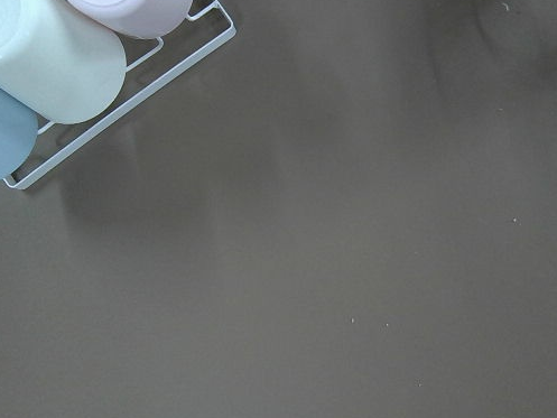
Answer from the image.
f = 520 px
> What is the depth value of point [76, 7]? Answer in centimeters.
about 29.3 cm
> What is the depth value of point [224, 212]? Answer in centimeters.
about 43.0 cm
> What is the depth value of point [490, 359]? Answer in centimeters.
about 39.9 cm
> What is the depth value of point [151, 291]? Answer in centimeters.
about 42.9 cm
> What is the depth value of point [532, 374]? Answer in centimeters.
about 39.5 cm
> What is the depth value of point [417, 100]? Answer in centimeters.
about 42.3 cm
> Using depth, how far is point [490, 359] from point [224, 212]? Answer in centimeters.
about 23.9 cm
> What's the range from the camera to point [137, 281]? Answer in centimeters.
about 43.1 cm
